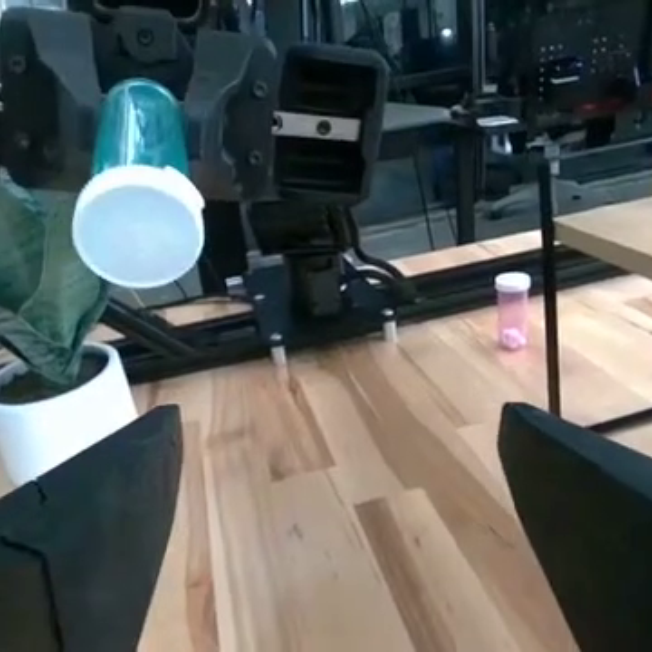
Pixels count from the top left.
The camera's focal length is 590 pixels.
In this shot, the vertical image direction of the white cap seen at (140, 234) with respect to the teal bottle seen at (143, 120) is down.
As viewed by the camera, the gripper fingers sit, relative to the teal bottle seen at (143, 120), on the right.
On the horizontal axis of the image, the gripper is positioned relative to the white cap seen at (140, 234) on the right.
